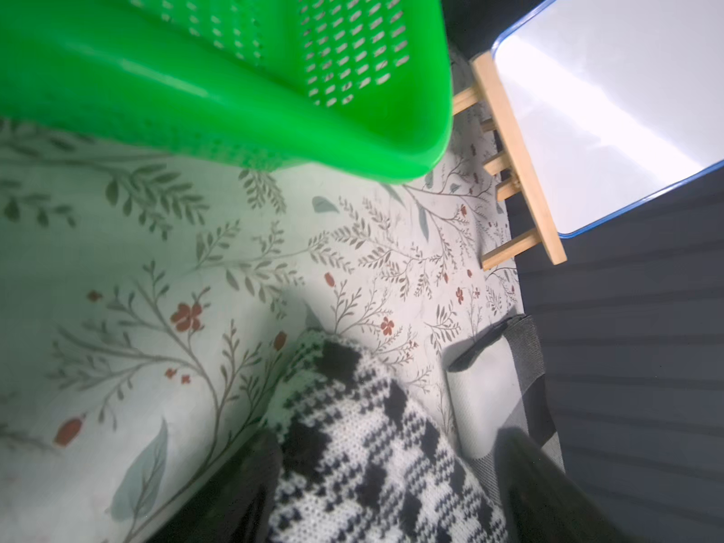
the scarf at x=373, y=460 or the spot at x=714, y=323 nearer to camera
The scarf at x=373, y=460
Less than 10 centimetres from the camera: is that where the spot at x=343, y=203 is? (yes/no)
No
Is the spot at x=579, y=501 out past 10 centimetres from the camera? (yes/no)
No
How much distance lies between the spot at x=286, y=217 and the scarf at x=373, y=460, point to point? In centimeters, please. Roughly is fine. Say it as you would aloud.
Thirteen centimetres
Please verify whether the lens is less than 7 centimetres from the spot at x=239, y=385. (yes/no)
No
